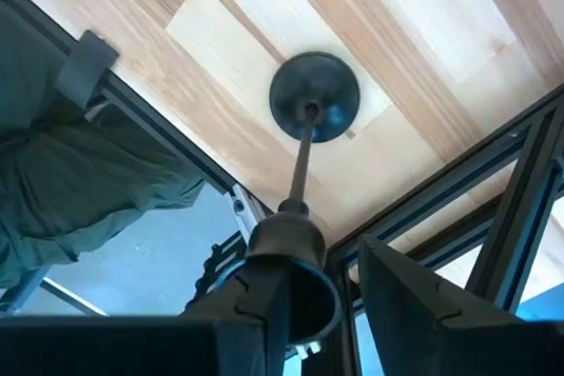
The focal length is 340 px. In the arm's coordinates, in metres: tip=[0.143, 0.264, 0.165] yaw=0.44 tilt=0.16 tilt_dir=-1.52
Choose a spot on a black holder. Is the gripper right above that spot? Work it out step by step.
Black holder: pixel (313, 95)
Spot straight below the gripper: (328, 248)
Gap right in the picture ≈ -0.007 m
Gap up in the picture ≈ 0.010 m
Picture right, in the arm's axes = (cos(yaw), sin(yaw)) = (cos(0.44), sin(0.44)) = (0.905, 0.426)
Picture up, in the arm's axes = (-sin(yaw), cos(yaw)) = (-0.426, 0.905)
Move = gap right * picture right + gap up * picture up = -0.007 * (0.905, 0.426) + 0.010 * (-0.426, 0.905) = (-0.011, 0.006) m
New position = tip + move = (0.143, 0.264) + (-0.011, 0.006) = (0.132, 0.270) m
Distance to move = sqrt((-0.011)^2 + 0.006^2) = 0.013 m
Lined up (within 0.02 m)? 0.013 < 0.02, so yes
